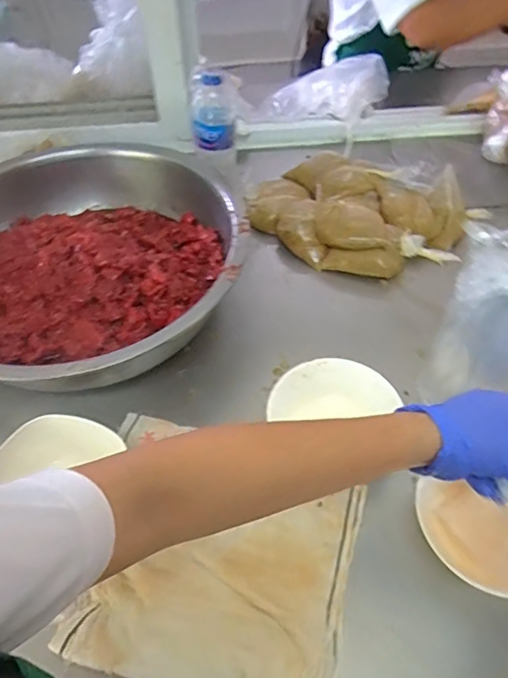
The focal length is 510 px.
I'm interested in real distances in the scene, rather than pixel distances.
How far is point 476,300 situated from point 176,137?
67.0cm

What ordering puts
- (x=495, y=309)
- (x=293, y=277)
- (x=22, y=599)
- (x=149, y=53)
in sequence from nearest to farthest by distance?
(x=22, y=599), (x=495, y=309), (x=293, y=277), (x=149, y=53)

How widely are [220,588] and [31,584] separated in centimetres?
27.0

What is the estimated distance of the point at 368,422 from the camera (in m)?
0.372

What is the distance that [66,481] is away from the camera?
0.286 m

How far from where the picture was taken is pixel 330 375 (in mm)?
578

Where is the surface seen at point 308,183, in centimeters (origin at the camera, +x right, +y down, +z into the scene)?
(8.7, -24.8, 82.5)

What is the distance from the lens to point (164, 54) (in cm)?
81.8

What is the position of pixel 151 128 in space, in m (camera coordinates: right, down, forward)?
(-0.183, -0.377, 0.919)

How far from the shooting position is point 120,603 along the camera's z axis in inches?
18.45

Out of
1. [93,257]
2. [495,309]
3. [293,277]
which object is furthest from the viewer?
[293,277]

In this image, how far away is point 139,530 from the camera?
1.031ft

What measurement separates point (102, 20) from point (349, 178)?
49.8 cm

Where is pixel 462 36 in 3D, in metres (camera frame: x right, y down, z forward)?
(0.413, -0.597, 1.016)

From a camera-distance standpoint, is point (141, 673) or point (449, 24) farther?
point (449, 24)

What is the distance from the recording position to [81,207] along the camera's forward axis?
776mm

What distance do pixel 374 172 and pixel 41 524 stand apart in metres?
0.733

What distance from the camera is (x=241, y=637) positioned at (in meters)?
0.448

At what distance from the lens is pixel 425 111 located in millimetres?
972

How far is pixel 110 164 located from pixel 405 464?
588 millimetres

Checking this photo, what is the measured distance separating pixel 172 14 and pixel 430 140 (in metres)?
0.503

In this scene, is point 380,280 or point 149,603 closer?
point 149,603

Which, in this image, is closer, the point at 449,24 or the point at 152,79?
the point at 152,79
